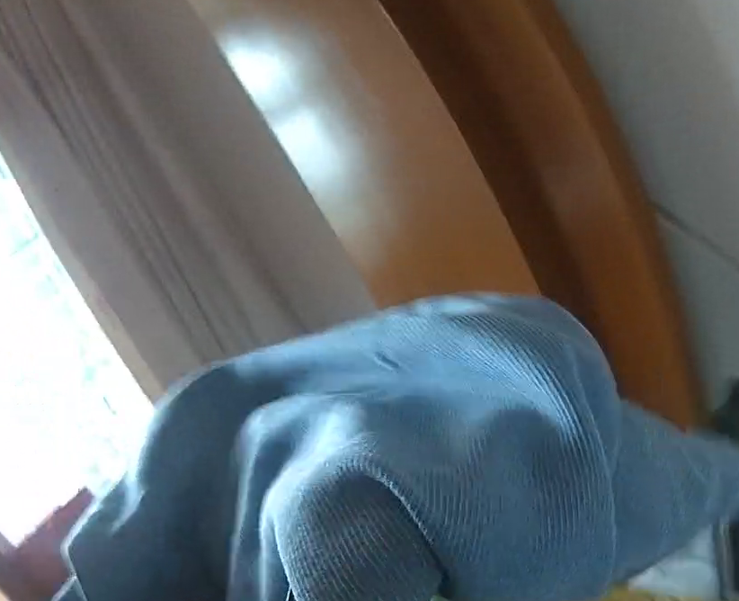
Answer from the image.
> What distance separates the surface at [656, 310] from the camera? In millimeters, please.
That's 554 millimeters.
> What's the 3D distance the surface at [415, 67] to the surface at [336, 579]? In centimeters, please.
57.1 centimeters or so.
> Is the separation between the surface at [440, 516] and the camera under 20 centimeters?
yep
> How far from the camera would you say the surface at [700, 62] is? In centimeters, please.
That's 46.8 centimeters.
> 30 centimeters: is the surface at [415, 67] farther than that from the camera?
yep
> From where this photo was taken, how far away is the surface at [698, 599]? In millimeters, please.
I'd estimate 306 millimeters.
